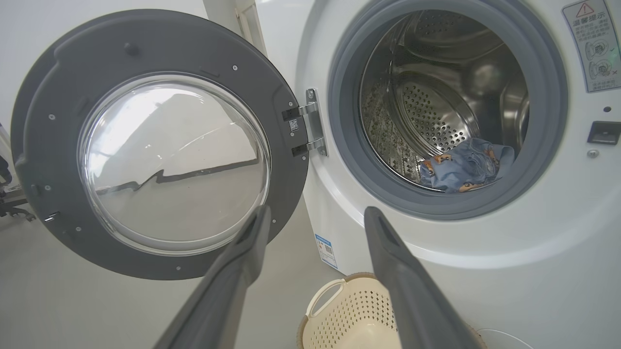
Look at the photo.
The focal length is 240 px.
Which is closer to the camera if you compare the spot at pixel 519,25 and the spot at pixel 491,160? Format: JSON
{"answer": "spot at pixel 519,25"}
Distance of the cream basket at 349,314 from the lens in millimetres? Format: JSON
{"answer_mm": 550}
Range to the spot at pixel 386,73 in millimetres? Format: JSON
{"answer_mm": 666}
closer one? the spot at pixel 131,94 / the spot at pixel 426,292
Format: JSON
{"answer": "spot at pixel 426,292"}
